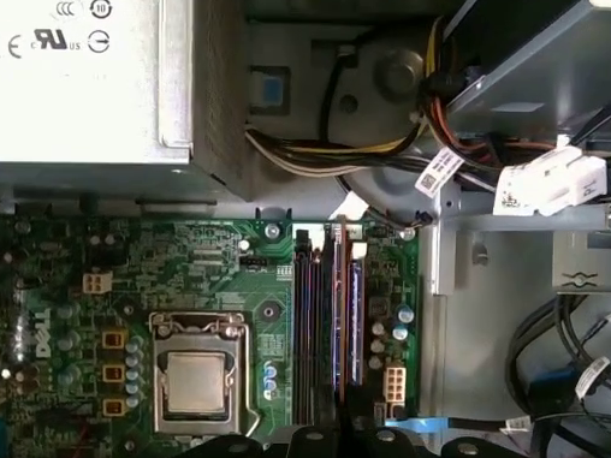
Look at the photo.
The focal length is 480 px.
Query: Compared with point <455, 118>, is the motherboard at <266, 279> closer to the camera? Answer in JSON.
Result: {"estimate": false}
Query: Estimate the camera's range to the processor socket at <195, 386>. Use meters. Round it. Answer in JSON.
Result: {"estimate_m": 0.25}
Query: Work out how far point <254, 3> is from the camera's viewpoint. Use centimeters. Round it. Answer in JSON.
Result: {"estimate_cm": 24}
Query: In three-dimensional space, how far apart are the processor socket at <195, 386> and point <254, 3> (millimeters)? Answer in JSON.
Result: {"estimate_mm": 198}
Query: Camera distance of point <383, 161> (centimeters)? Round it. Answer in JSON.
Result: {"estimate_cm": 25}
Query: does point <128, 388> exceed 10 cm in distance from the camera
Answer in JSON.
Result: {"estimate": true}
